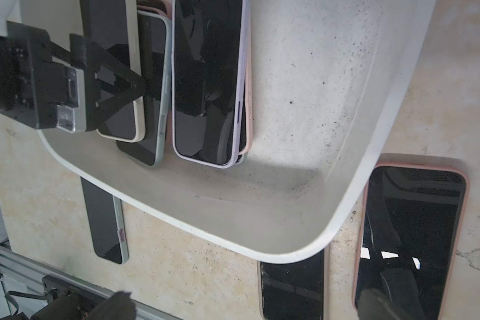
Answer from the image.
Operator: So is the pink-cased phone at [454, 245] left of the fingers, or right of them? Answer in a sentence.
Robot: Compared with the jaws, the pink-cased phone at [454, 245] is off to the right.
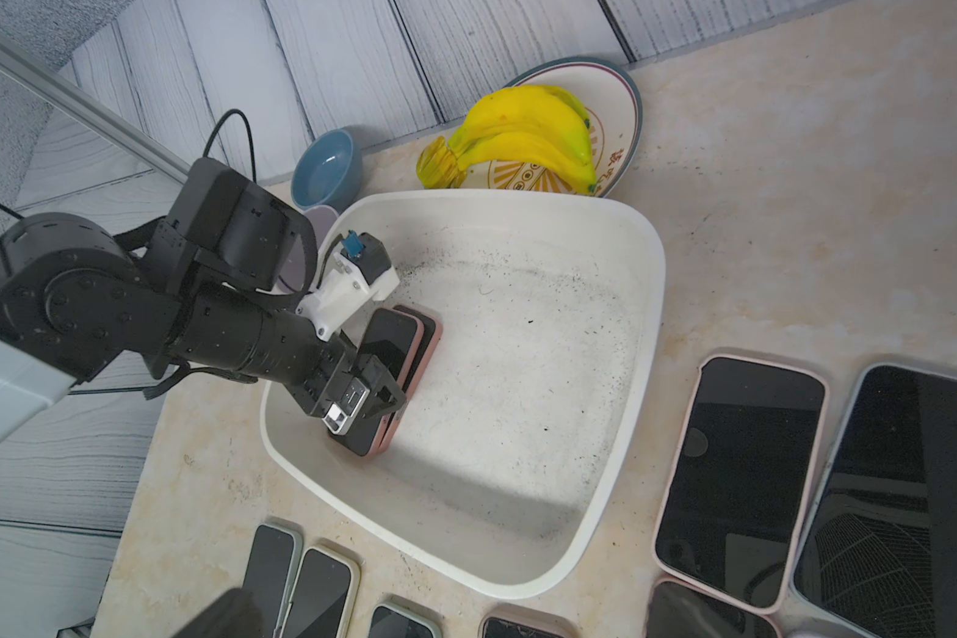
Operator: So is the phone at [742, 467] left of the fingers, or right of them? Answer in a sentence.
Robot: Compared with the jaws, the phone at [742, 467] is off to the right.
